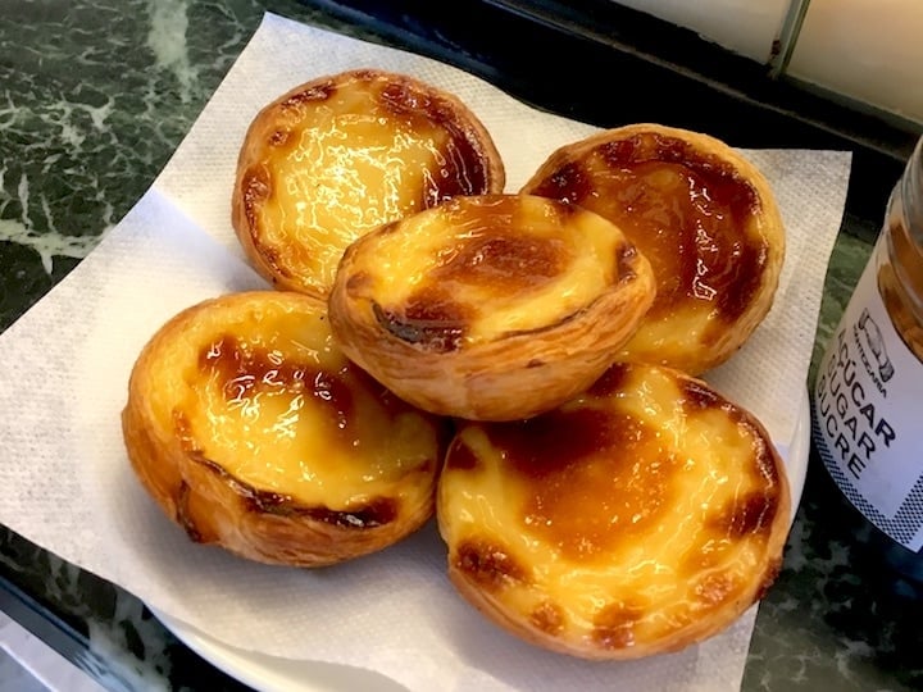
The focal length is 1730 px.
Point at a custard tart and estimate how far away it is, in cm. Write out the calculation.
Pixel: (617, 515)
Edges: (445, 538), (789, 492)
Size in pixels = sqrt((789 - 445)^2 + (538 - 492)^2) = 347 px
Actual size ≈ 7.4 cm
Depth = focal length * actual size / size in pixels = 1730 * 7.4 / 347 = 36.9 cm
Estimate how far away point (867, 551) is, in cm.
42.4
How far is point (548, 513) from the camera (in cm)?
36.9
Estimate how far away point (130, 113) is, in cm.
51.8
